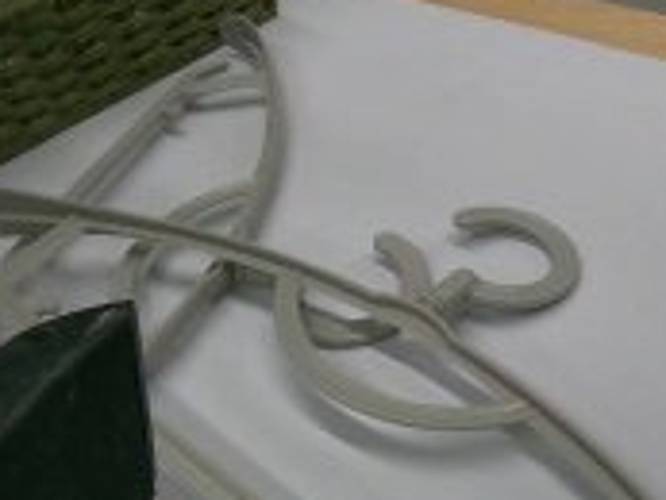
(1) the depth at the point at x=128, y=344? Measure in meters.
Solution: 0.084 meters
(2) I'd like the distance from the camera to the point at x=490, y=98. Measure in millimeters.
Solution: 457 millimeters
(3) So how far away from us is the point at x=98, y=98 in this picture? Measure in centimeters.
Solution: 50.9 centimeters
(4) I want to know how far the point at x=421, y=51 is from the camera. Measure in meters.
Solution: 0.511 meters
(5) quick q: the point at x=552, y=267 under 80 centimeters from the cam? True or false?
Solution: True
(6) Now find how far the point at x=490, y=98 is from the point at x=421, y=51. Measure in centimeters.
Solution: 7.2 centimeters
